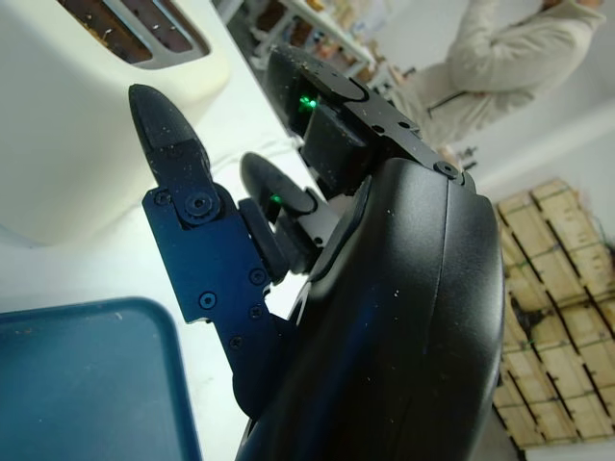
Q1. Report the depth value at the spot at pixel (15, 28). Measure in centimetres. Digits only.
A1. 9.4

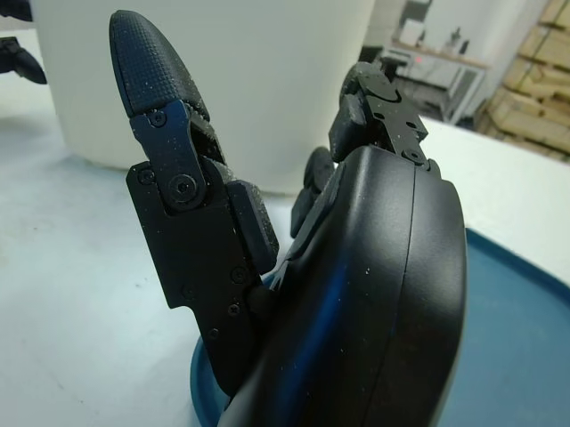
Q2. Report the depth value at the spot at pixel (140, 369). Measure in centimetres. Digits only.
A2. 12.0

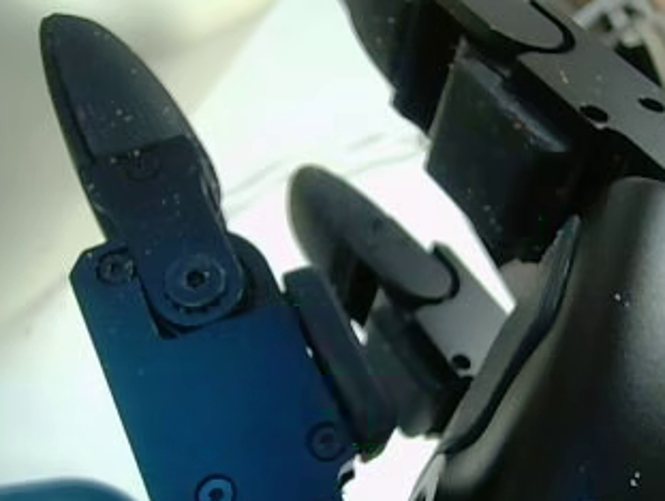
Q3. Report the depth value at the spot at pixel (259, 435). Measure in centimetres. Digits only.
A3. 7.2

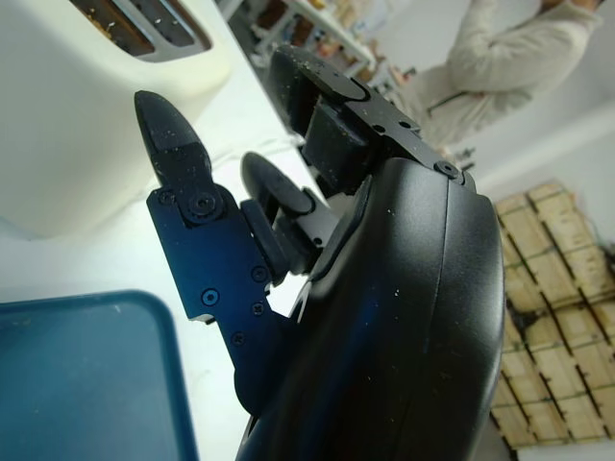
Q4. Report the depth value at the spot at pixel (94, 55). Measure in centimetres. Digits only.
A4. 11.1

